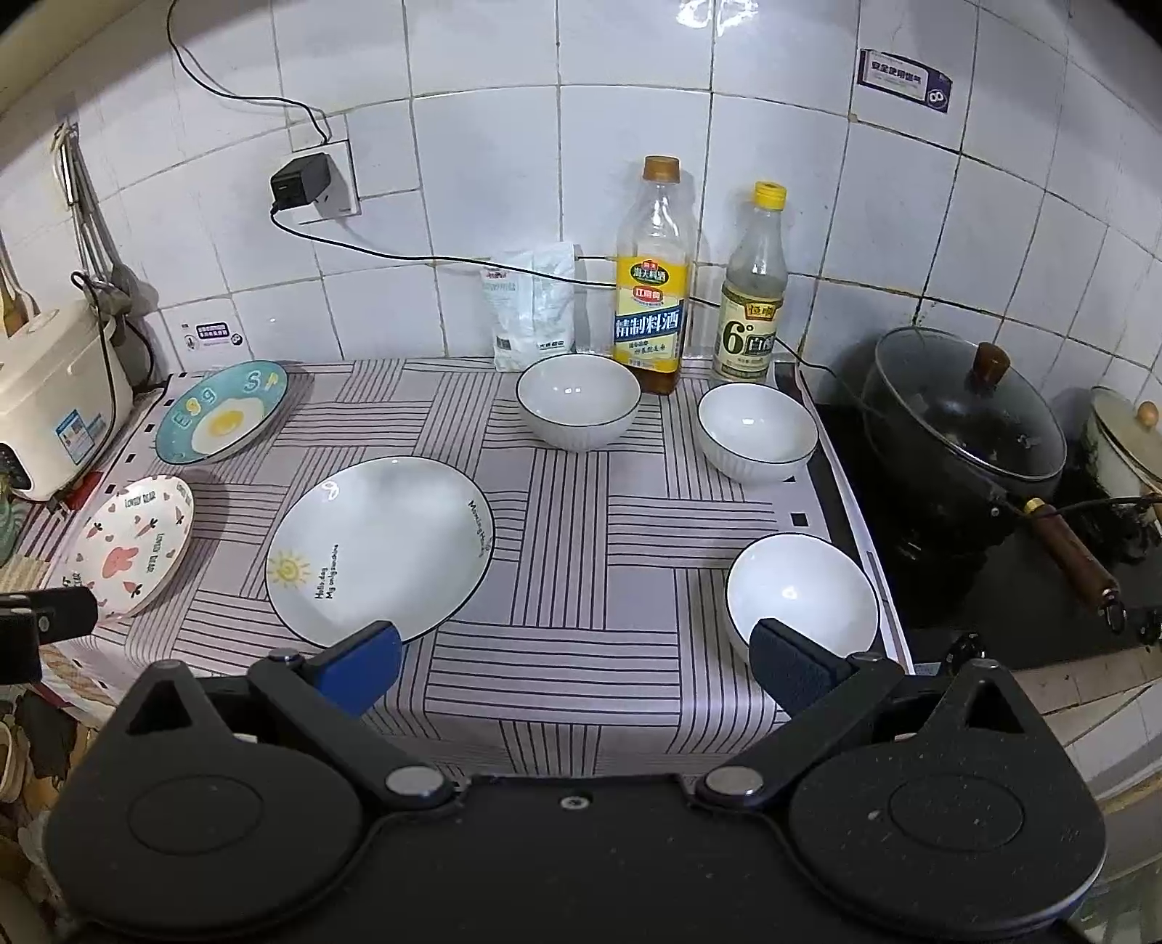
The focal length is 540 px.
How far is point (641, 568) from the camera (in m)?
0.43
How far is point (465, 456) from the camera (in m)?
0.53
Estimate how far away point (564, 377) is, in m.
0.54
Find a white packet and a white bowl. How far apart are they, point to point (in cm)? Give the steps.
White packet: at (530, 309), depth ≈ 55.9 cm
White bowl: at (579, 401), depth ≈ 54.8 cm
Offset in the image plane ≈ 11.7 cm
Depth offset = 55.9 − 54.8 = 1.1 cm
Straight-line distance = √(offset in the image plane² + depth offset²) = √(11.7² + 1.1²) = 11.8 cm
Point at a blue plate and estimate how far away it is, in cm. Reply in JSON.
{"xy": [224, 414], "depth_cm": 58.5}
